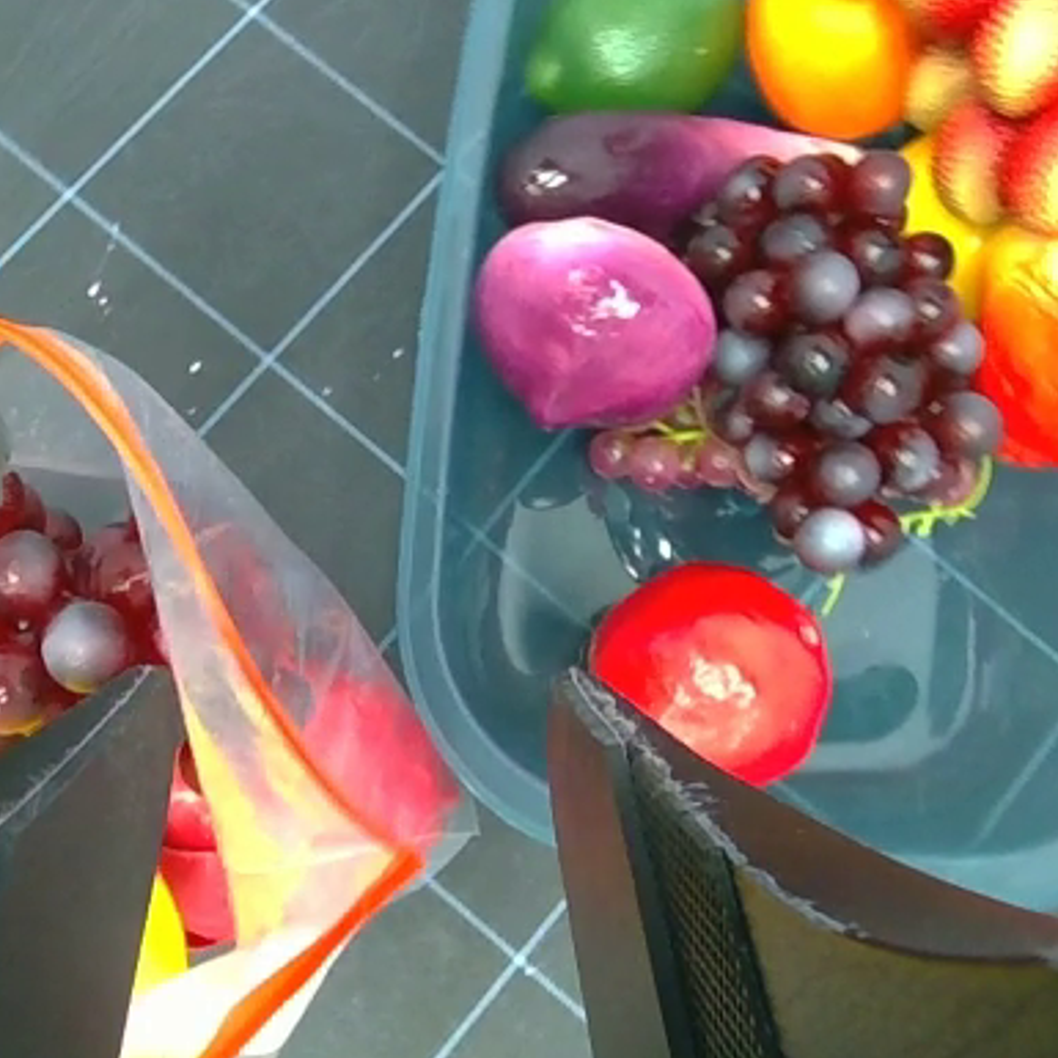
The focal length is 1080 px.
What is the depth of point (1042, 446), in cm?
32.9
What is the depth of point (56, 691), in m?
0.250
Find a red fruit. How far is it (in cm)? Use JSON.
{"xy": [710, 649], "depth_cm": 32.7}
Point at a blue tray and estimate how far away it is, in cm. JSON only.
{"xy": [1015, 740], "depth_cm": 39.9}
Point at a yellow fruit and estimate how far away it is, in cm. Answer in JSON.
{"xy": [930, 215], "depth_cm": 34.8}
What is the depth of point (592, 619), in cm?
40.0
